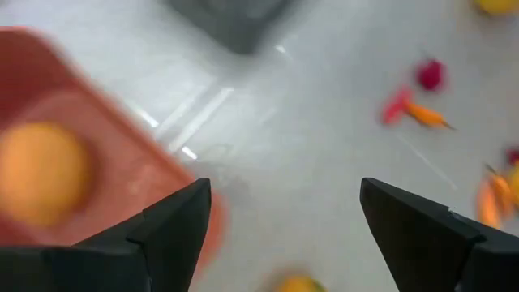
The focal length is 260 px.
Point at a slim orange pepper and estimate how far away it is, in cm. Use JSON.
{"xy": [426, 116], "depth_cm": 32.1}
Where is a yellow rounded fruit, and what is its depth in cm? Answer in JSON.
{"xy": [44, 157], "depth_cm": 19.2}
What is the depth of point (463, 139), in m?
0.346
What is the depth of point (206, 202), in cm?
9.9
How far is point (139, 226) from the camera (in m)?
0.066
